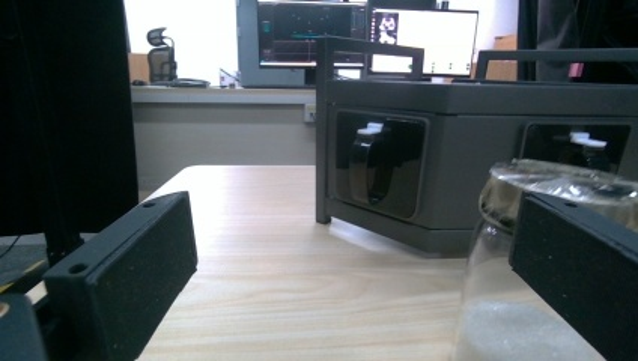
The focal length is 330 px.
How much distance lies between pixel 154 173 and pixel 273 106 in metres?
0.681

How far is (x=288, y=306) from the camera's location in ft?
0.613

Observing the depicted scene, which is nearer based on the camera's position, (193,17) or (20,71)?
(20,71)

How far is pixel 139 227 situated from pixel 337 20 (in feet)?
6.625

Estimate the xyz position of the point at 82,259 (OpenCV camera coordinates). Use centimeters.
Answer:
(-4.4, 1.5, 6.0)

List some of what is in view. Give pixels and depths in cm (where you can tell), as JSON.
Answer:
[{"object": "fixture", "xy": [465, 151], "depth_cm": 21.3}, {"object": "jar", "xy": [488, 282]}]

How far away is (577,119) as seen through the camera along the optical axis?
0.214 meters

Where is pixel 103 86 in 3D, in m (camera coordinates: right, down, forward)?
(-0.805, -0.353, 1.209)

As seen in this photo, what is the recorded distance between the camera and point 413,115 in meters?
0.218

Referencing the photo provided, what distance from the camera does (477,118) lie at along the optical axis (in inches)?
8.18

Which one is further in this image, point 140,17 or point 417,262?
point 140,17

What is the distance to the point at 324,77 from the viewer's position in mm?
259

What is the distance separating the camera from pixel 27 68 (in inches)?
42.53

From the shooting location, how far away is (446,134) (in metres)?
0.208

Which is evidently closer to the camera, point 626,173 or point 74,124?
point 626,173

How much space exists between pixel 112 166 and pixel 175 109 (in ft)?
1.346

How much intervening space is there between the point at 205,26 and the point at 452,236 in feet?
9.970

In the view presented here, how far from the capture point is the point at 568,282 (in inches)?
2.85
